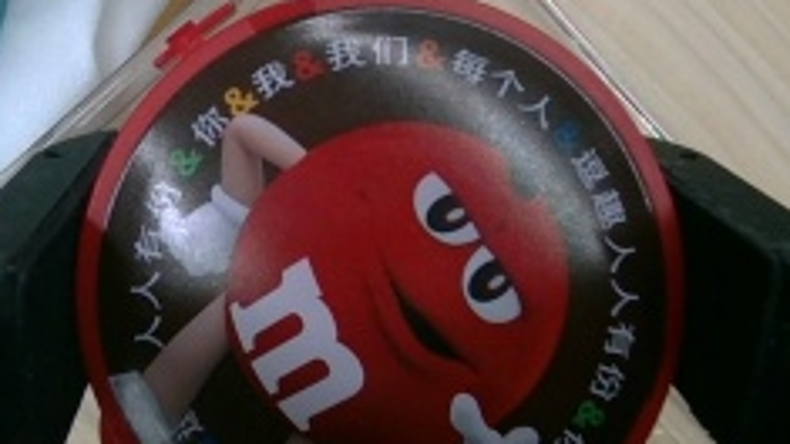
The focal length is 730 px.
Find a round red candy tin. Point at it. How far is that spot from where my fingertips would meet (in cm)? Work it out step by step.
Where the fingertips would meet: pixel (355, 173), depth ≈ 11.2 cm
Round red candy tin: pixel (381, 247), depth ≈ 7.5 cm
Ahead = object depth − fingertip depth = 7.5 − 11.2 = -3.7 cm
Right of the fingertips ≈ 0.0 cm
Down from the fingertips ≈ 0.5 cm
Total distance = √(ahead² + right² + down²) = √((-3.7)² + 0.0² + 0.5²) = 3.7 cm
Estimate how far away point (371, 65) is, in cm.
7.6
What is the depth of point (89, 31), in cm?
20.1
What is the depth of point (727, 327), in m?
0.073
